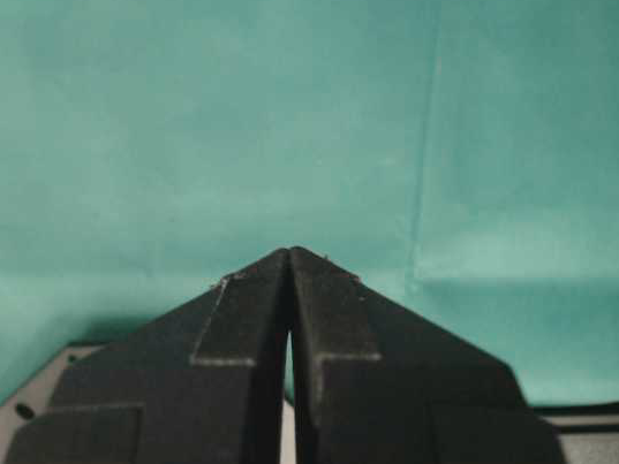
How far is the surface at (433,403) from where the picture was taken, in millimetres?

Depth: 80 millimetres.

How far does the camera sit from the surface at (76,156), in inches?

14.3 inches.

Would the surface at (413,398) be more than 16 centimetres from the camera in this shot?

no

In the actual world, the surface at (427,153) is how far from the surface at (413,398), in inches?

About 12.7 inches apart.

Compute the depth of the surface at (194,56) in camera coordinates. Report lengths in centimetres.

That's 36.0 centimetres.

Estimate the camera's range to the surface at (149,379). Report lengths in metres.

About 0.083 metres from the camera.

